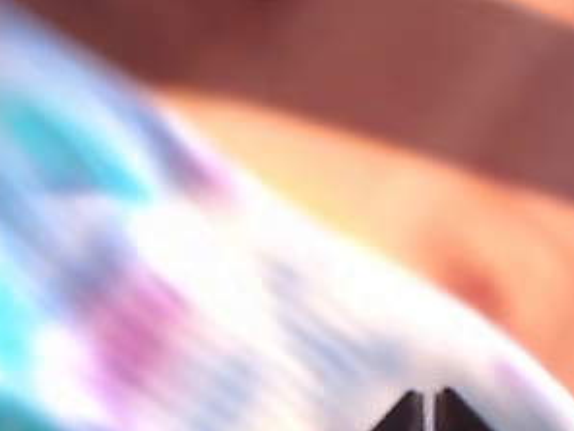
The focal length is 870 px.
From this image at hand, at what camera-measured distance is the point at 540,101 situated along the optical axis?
229mm

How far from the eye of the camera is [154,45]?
7.70 inches

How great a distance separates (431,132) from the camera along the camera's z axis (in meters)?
0.213

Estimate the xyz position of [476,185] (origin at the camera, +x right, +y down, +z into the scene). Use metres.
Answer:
(0.047, -0.008, 0.213)

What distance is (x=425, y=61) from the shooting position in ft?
0.720

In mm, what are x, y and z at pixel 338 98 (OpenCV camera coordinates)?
(12, -28, 207)

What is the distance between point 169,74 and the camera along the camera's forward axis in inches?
7.66

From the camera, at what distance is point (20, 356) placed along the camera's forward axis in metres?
0.147

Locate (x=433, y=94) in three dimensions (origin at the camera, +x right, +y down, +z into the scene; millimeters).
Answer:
(37, -31, 217)

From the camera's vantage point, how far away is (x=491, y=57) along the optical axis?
0.747 ft

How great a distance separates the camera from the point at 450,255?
20.4cm

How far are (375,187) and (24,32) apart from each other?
8.0cm

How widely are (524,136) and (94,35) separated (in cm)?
10.7

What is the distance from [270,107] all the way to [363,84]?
0.084ft

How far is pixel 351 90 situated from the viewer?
209mm
